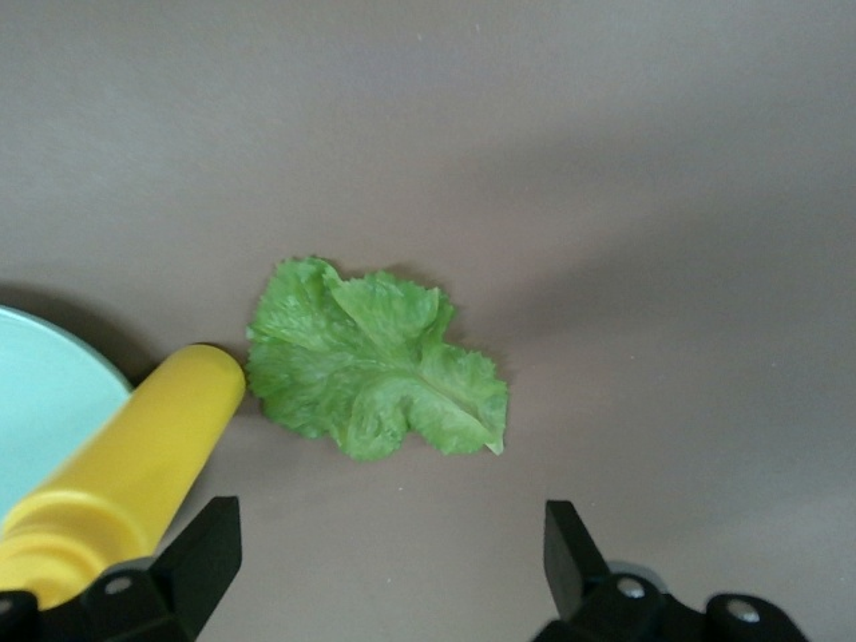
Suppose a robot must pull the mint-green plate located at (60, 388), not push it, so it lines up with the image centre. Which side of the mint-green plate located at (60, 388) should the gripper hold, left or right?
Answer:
right
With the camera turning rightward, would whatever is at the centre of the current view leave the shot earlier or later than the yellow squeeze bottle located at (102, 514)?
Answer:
later
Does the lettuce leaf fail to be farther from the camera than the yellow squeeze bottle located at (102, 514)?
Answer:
no
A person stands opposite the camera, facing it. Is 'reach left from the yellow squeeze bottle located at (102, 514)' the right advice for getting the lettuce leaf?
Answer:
yes
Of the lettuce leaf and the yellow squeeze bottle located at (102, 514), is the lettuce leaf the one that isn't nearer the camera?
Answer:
yes
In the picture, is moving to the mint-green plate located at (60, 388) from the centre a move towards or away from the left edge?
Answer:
towards
